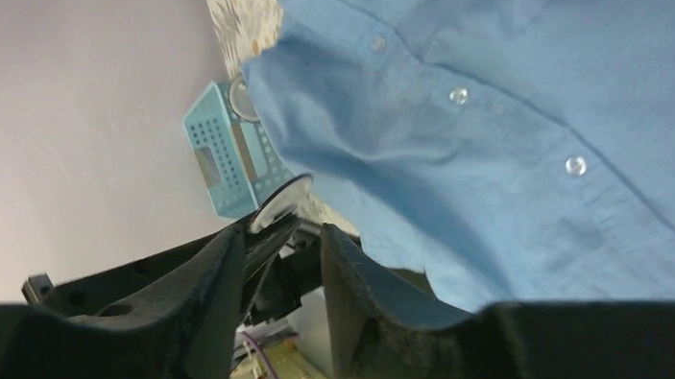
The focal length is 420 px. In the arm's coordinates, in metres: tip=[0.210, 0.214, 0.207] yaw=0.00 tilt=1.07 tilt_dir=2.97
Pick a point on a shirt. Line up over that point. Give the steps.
Shirt: at (468, 81)
Going straight down, the gripper lands at: (604, 97)
Offset right in the picture ≈ -0.065 m
Offset up in the picture ≈ -0.014 m, after correcting for the viewing angle (in raw pixels, the point is above the landing spot)
Picture right, in the arm's axes = (cos(yaw), sin(yaw)) = (cos(0.00), sin(0.00)) = (1.000, 0.000)
Picture up, in the arm's axes = (-sin(yaw), cos(yaw)) = (0.000, 1.000)
Move = offset right × picture right + offset up × picture up = -0.065 × (1.000, 0.000) + (-0.014) × (0.000, 1.000) = (-0.065, -0.014) m
Goal = tip + move = (0.210, 0.214) + (-0.065, -0.014) = (0.145, 0.200) m
Distance to move = √((-0.065)² + (-0.014)²) = 0.066 m
Lined up already (within 0.02 m)? 0.066 ≥ 0.02, so no
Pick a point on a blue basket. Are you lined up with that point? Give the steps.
Blue basket: at (251, 172)
Going straight down, the gripper lands at: (604, 97)
Offset right in the picture ≈ -0.314 m
Offset up in the picture ≈ -0.251 m
Picture right, in the arm's axes = (cos(yaw), sin(yaw)) = (cos(0.00), sin(0.00)) = (1.000, 0.000)
Picture up, in the arm's axes = (-sin(yaw), cos(yaw)) = (0.000, 1.000)
Move = offset right × picture right + offset up × picture up = -0.314 × (1.000, 0.000) + (-0.251) × (0.000, 1.000) = (-0.314, -0.251) m
Goal = tip + move = (0.210, 0.214) + (-0.314, -0.251) = (-0.104, -0.037) m
Distance to move = √((-0.314)² + (-0.251)²) = 0.402 m
Lined up (within 0.02 m)? 0.402 ≥ 0.02, so no
